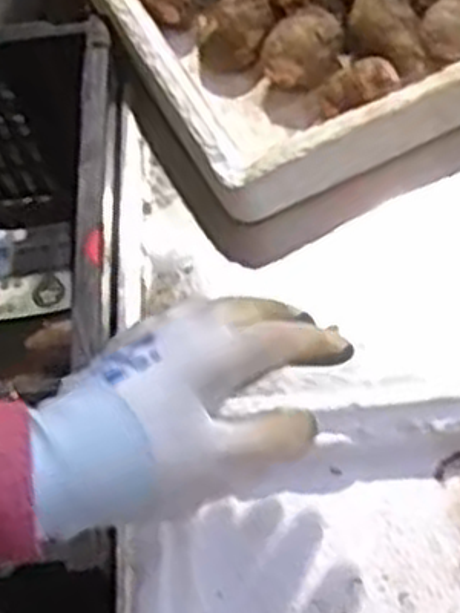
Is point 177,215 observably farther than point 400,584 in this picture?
Yes

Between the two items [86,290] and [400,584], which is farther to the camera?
[86,290]

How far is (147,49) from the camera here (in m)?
0.707

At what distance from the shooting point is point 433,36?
0.691 metres

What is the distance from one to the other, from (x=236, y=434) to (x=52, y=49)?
432 millimetres

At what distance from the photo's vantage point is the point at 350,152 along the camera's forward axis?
666 mm

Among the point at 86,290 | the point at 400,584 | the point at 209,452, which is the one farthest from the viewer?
the point at 86,290

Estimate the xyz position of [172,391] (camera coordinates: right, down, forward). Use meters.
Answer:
(-0.023, 0.034, 0.429)

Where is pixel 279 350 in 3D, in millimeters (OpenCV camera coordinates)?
(21, 19, 453)

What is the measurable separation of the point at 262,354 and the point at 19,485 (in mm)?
114

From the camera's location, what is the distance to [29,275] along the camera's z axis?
32.54 inches

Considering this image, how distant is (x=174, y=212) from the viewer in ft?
2.289

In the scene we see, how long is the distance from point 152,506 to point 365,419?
165 millimetres

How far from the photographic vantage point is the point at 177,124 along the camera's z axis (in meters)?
0.692

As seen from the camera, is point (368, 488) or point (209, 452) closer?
point (209, 452)

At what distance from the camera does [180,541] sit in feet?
1.761

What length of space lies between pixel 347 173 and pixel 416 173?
0.164ft

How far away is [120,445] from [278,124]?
348 mm

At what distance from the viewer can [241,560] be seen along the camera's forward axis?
21.48 inches

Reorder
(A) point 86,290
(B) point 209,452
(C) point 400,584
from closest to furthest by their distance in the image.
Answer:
(B) point 209,452, (C) point 400,584, (A) point 86,290

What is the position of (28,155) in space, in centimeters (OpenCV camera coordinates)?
(-16.0, -12.1, 87.7)

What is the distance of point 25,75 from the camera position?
80.1 cm

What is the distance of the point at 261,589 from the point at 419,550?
82 mm
